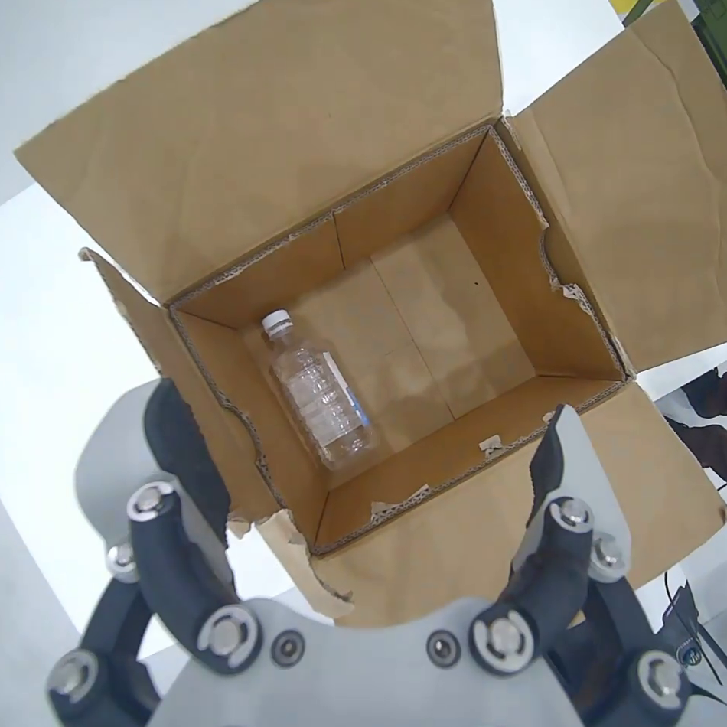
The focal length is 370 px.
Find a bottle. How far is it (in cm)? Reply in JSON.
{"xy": [324, 405], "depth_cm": 39.2}
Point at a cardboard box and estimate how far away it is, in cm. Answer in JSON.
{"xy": [324, 158], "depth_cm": 25.9}
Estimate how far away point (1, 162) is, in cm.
96.1
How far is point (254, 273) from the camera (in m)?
0.310
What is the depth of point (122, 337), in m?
0.433
